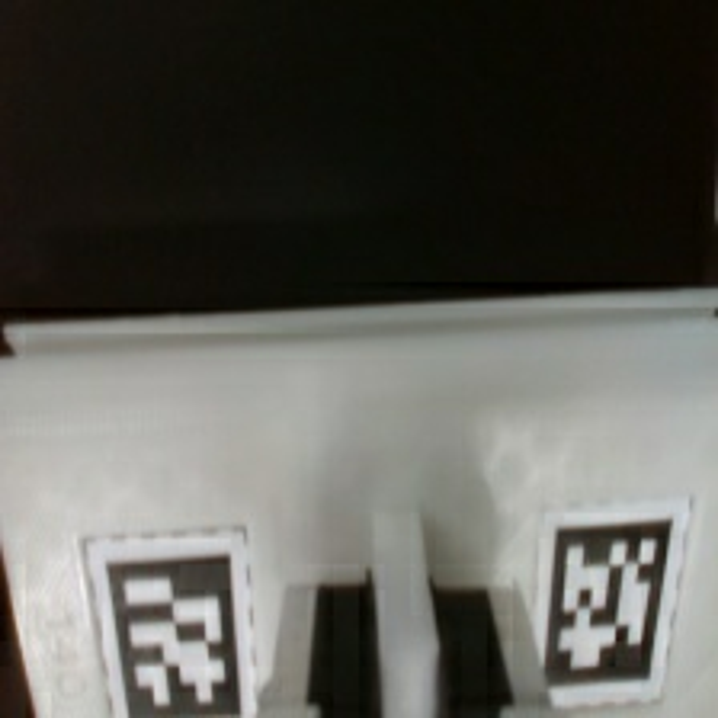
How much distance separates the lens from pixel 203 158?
92 mm

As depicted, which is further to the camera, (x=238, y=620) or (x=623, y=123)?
(x=238, y=620)

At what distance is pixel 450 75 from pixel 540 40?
0.64 inches

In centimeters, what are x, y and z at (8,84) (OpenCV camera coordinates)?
(-6.1, -2.6, 8.7)

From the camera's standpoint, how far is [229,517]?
110 millimetres

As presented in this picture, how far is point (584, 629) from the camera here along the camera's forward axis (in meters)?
0.121

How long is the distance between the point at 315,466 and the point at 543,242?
0.174ft

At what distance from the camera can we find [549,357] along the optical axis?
0.106 metres

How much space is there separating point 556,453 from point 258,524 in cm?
6.6

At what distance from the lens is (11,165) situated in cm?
9.0

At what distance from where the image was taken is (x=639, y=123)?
0.095 metres

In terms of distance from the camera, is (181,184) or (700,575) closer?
(181,184)

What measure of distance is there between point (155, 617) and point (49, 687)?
0.087ft

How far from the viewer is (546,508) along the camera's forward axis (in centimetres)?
11.3

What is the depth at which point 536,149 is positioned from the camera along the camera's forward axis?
0.095m

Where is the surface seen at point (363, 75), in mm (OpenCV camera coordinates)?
(0, -28, 90)

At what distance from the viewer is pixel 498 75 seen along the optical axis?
9.1 cm

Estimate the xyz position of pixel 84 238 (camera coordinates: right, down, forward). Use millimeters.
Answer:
(-52, -12, 94)

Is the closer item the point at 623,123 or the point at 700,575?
the point at 623,123

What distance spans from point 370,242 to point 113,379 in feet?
0.177
